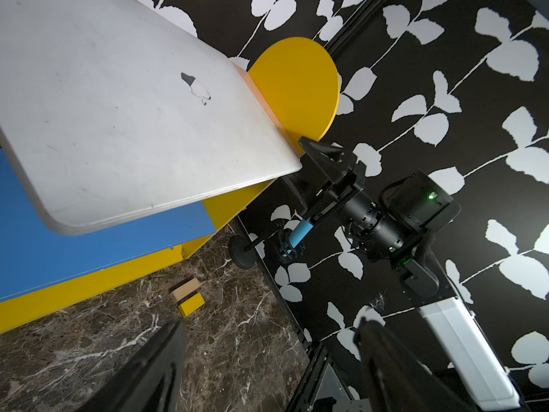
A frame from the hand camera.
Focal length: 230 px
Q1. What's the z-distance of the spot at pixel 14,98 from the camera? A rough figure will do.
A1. 4 in.

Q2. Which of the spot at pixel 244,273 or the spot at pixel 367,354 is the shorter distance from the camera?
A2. The spot at pixel 367,354.

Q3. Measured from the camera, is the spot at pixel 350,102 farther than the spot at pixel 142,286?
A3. Yes.

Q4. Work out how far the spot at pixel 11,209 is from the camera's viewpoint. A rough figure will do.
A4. 12 in.

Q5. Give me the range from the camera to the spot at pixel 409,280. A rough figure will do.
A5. 12 in.

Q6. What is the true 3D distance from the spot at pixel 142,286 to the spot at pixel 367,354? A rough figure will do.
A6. 21 in.

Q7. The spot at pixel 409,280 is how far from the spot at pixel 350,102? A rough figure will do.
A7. 22 in.

